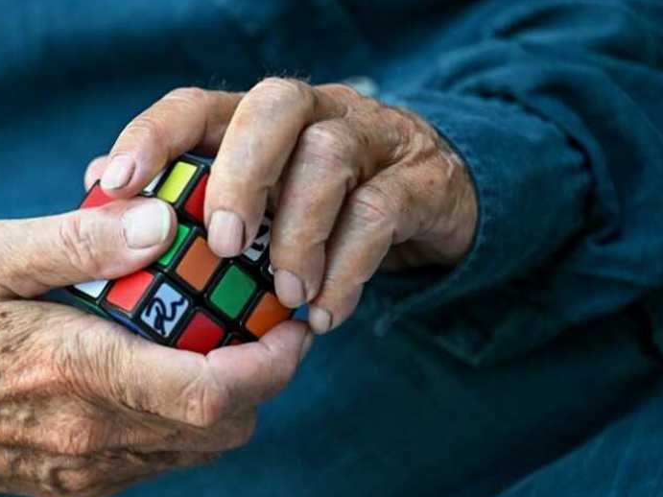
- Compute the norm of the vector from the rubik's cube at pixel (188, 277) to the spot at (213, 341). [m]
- 0.03 m
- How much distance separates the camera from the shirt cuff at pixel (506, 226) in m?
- 0.70 m
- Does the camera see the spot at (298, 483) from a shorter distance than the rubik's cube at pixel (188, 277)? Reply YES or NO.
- NO
